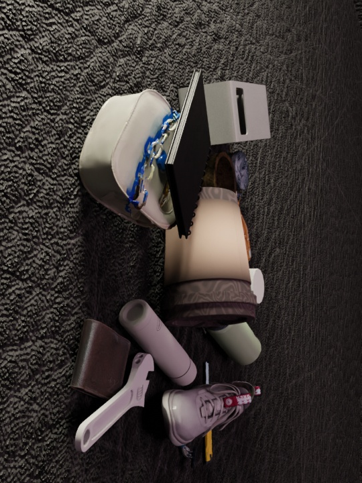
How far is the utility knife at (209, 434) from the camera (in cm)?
125.2
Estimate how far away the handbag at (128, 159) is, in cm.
94.7
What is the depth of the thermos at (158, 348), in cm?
104.0
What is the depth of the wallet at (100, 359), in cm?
89.8
